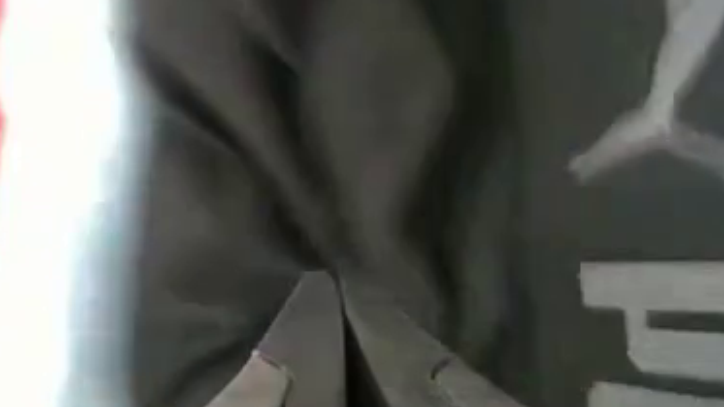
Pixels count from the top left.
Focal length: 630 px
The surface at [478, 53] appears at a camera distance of 22.8 cm.
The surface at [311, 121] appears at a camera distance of 21.6 cm.
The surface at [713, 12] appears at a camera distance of 20.1 cm.
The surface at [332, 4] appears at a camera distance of 22.2 cm.
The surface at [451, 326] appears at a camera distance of 20.8 cm.
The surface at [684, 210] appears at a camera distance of 19.6 cm.
